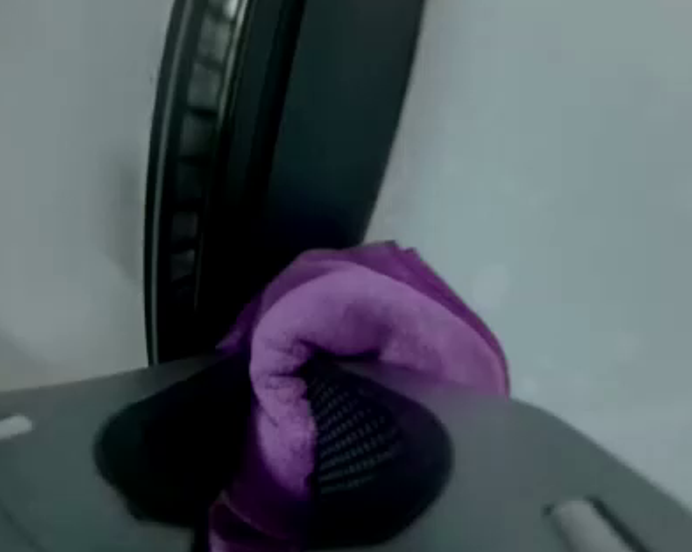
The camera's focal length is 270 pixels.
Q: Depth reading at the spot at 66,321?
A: Roughly 154 millimetres
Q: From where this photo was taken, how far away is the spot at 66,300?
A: Roughly 146 millimetres
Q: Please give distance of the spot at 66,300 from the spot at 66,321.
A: Roughly 25 millimetres
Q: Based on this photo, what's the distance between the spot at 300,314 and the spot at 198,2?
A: Roughly 121 millimetres
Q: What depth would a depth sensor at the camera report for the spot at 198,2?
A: Roughly 53 millimetres
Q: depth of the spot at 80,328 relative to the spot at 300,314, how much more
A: Roughly 70 millimetres
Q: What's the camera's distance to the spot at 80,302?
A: Roughly 154 millimetres
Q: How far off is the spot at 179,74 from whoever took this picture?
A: Roughly 63 millimetres
